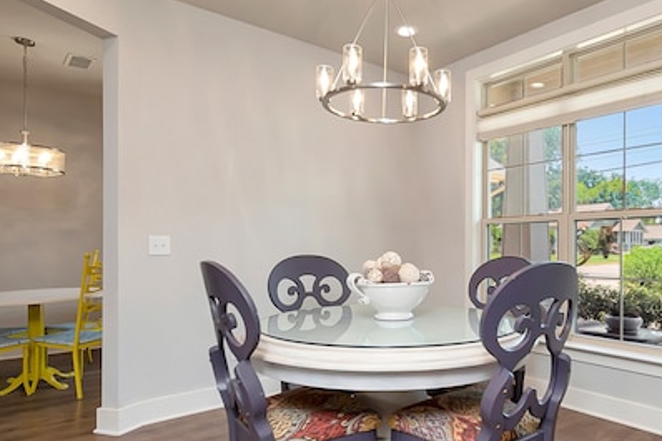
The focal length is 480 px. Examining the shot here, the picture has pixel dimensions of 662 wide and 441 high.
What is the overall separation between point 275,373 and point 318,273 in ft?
3.78

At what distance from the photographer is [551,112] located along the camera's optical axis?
325cm

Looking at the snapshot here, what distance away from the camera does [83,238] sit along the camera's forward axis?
5.68 metres

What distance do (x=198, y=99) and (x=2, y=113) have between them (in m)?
3.02

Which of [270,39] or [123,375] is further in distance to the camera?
[270,39]

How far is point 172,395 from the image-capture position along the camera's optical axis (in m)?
3.22

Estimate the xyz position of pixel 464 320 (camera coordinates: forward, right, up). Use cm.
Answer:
(208, 61, -45)

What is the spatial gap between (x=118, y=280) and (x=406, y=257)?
232cm

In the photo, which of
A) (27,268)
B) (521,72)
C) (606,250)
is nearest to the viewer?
(606,250)

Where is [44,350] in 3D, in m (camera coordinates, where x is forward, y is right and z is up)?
(4.02, -2.13, -1.00)

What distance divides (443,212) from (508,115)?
0.97 m

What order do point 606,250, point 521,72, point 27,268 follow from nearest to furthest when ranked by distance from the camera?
point 606,250
point 521,72
point 27,268

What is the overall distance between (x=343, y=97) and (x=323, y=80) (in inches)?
75.2

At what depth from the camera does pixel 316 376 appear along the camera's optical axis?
1.68 metres

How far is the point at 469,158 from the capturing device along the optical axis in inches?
150

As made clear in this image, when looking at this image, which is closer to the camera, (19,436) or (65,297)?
(19,436)

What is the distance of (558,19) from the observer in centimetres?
316

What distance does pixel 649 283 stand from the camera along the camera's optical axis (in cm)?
265

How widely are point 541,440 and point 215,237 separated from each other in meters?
2.48

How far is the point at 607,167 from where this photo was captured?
9.53 feet

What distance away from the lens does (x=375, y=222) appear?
4.15 metres

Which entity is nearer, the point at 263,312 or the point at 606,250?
the point at 606,250

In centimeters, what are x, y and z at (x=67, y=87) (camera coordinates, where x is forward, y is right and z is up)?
(539, -257, 132)
